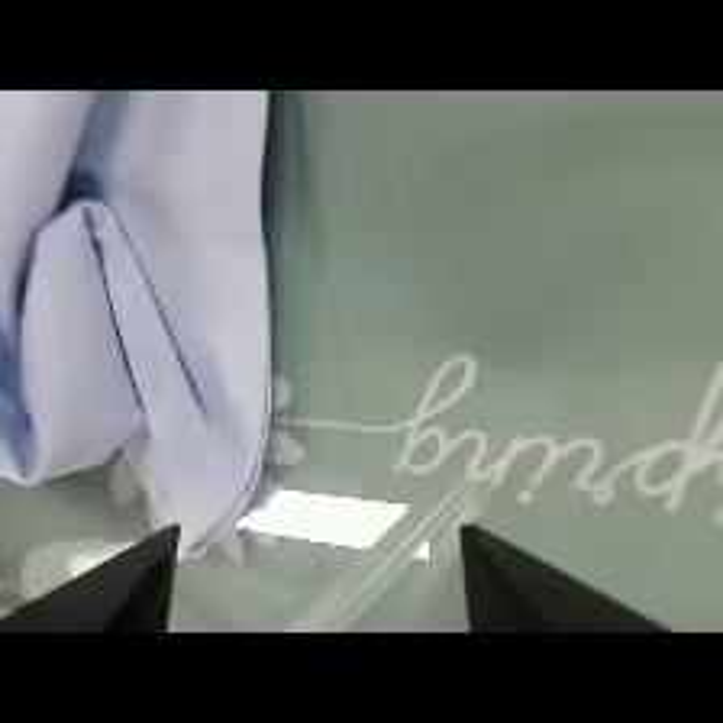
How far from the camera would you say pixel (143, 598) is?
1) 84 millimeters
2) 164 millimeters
2
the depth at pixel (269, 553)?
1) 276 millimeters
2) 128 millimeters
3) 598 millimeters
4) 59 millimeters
1
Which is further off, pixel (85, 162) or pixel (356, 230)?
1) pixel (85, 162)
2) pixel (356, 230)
1
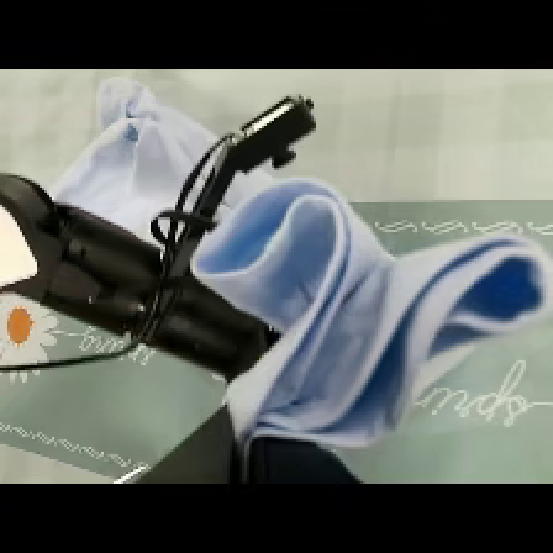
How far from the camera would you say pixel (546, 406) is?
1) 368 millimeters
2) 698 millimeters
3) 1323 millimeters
1
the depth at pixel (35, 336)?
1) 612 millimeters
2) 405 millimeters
1
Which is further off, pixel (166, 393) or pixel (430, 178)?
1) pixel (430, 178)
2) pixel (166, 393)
2
